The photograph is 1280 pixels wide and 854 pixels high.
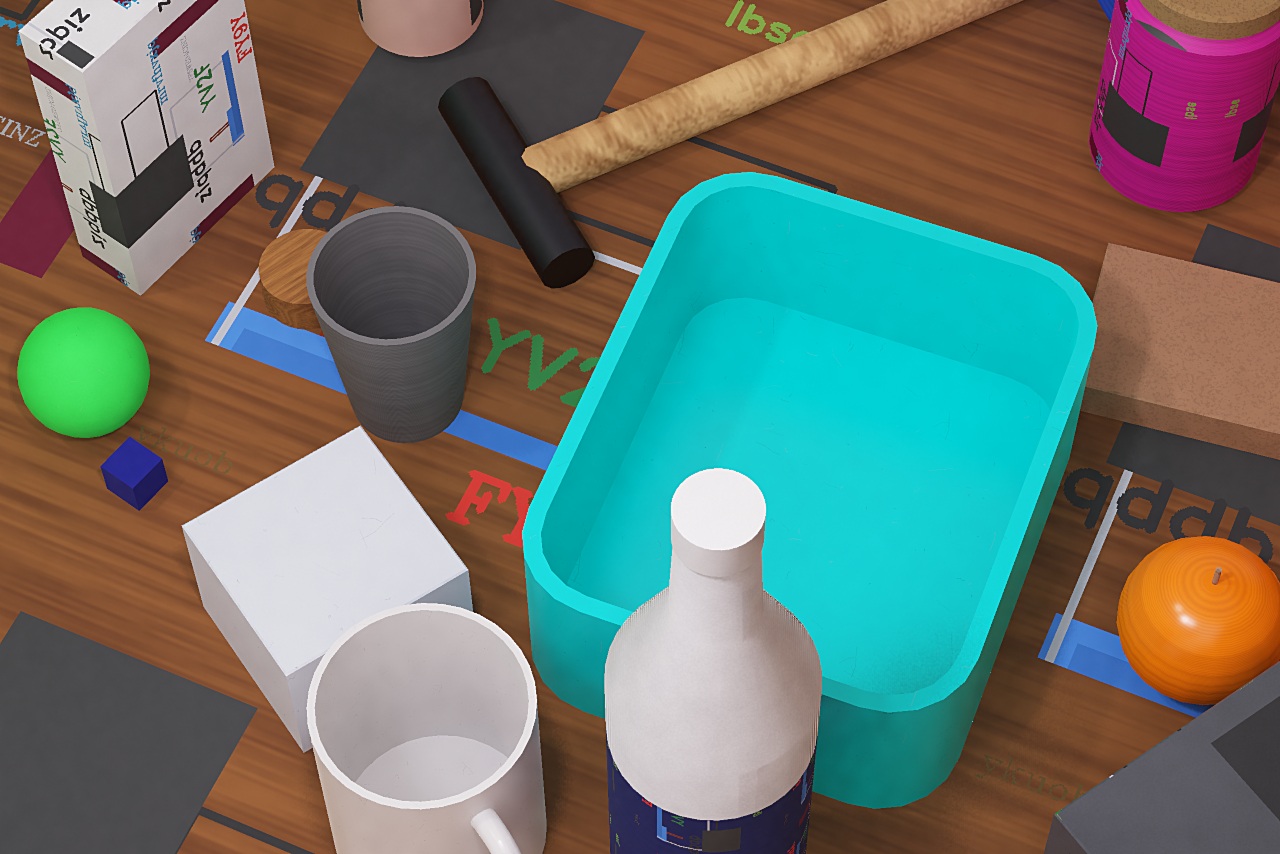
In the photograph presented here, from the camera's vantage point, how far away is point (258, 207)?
137.7cm

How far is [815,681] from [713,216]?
0.314m

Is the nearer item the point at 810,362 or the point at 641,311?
the point at 641,311

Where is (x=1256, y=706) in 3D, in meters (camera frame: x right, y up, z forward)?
(0.240, -0.109, 1.159)

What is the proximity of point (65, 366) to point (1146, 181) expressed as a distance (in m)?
0.490

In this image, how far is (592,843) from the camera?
1.205 metres

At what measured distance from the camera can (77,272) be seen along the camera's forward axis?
135.8 centimetres

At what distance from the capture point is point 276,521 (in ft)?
3.956

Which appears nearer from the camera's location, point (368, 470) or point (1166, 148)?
point (368, 470)

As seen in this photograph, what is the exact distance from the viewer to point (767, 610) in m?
0.997

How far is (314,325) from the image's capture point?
1.338 metres

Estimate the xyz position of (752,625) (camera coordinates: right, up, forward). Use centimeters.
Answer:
(3.7, -6.6, 98.3)

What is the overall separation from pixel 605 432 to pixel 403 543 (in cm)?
10.3

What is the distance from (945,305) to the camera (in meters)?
1.294

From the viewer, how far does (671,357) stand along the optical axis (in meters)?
1.327

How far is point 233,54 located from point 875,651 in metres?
0.382

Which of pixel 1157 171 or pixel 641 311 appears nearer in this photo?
pixel 641 311
